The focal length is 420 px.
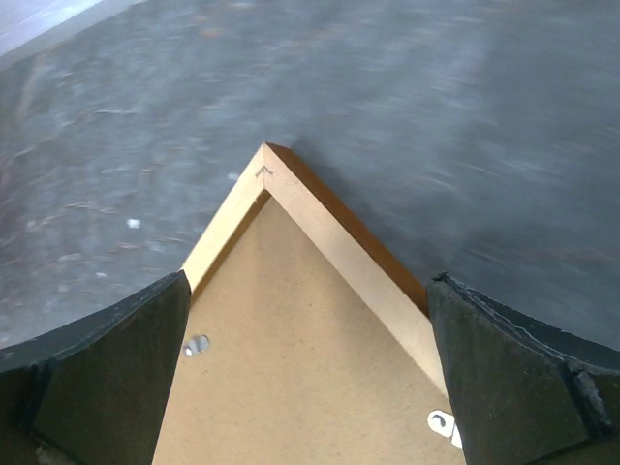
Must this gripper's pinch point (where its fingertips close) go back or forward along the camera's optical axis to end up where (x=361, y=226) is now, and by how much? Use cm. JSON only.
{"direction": "forward", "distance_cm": 3.3}

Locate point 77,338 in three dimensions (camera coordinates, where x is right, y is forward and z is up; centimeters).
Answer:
(-4.9, 8.7, -2.2)

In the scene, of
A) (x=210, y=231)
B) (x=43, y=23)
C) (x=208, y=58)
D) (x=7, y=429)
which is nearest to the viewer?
(x=7, y=429)

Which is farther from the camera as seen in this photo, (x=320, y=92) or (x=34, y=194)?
(x=34, y=194)

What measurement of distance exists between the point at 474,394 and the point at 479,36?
0.421ft

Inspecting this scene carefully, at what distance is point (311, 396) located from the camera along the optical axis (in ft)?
0.63

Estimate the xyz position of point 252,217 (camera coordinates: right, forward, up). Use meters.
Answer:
(-0.029, 0.209, 0.007)

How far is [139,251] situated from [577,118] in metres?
0.25

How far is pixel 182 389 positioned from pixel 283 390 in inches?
2.93

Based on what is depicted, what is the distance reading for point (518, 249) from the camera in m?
0.15

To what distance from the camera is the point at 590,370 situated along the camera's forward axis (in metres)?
0.06

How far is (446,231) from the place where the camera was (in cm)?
16.4

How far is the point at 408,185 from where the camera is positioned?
173mm

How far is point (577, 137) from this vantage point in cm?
13.9

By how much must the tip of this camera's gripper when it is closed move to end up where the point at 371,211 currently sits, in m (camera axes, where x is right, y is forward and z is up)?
(0.028, 0.033, 0.026)

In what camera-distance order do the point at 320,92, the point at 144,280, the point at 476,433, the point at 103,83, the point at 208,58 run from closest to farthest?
the point at 476,433, the point at 320,92, the point at 208,58, the point at 144,280, the point at 103,83

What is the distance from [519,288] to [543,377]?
81 millimetres

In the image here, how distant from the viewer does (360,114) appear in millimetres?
186

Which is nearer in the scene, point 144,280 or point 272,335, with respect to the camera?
point 272,335

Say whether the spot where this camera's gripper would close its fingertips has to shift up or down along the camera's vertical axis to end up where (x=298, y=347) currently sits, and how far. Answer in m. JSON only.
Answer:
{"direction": "down", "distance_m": 0.037}

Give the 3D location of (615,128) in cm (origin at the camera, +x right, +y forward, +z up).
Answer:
(9.8, 13.3, 3.3)

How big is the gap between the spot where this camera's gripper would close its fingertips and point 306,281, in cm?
4.6

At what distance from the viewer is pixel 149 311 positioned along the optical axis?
0.371 ft

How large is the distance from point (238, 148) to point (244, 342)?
103 millimetres

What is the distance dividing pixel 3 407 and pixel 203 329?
176mm

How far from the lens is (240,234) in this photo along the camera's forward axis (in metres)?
0.21
